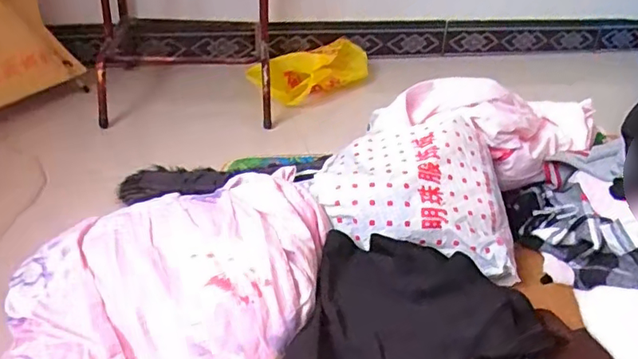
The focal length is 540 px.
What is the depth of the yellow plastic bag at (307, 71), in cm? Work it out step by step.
Edges: (256, 86), (362, 49)
Physical span: about 29.3 cm
Span in pixels = sqrt((362 - 256)^2 + (86 - 49)^2) = 112 px
Distance = focal length * physical span / span in pixels = 540 * 29.3 / 112 = 141.3 cm
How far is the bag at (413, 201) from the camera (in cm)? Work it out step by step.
Edges: (307, 187), (500, 188)
Physical span: about 31.1 cm
Span in pixels = sqrt((500 - 307)^2 + (188 - 187)^2) = 193 px
Distance = focal length * physical span / span in pixels = 540 * 31.1 / 193 = 87.0 cm
